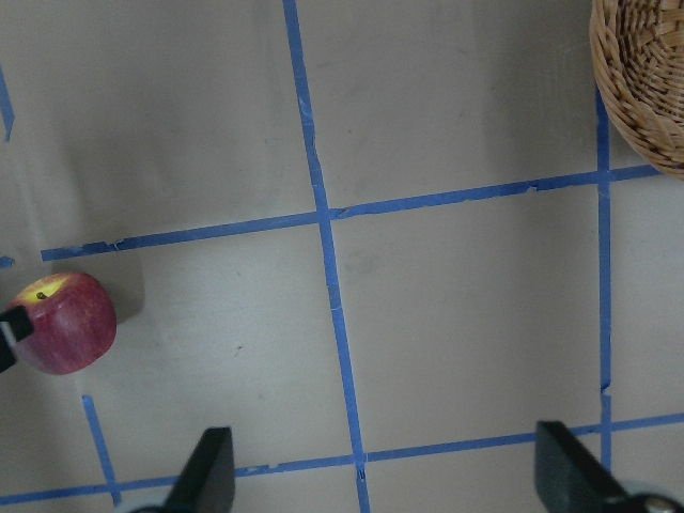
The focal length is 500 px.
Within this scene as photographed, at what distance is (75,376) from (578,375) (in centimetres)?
46.2

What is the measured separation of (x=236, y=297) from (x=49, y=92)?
222 millimetres

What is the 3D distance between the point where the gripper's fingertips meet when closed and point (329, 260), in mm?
274

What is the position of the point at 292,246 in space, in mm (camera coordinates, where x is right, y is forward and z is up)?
(-44, 424, 10)

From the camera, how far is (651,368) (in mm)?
454

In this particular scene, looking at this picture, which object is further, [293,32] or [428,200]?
[428,200]

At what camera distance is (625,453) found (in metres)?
0.477

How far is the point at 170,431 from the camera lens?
468 millimetres

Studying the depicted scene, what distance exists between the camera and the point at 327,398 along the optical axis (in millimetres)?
460

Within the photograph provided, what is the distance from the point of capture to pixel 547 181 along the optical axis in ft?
1.346

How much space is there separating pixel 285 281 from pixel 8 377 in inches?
10.83

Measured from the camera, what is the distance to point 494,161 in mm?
406

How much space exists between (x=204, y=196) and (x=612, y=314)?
14.59 inches

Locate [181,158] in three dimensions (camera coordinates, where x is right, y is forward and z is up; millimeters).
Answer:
(-133, 406, 81)

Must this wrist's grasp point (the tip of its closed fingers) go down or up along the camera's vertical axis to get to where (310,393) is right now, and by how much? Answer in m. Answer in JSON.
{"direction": "down", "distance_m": 0.068}

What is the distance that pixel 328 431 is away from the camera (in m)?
0.469

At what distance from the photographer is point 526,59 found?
1.268 feet

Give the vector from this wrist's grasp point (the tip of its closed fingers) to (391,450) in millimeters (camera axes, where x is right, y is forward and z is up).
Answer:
(34, 314, -126)

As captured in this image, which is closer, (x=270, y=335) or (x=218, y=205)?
(x=218, y=205)

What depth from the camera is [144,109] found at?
396 millimetres

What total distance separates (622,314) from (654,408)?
104 mm

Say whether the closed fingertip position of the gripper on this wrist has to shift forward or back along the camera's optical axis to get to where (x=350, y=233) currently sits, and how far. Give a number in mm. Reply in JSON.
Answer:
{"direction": "forward", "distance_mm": 261}

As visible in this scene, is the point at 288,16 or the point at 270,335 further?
the point at 270,335

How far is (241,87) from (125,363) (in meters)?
0.266

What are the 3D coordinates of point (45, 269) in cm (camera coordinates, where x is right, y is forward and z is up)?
(-25.9, 43.0, -1.0)
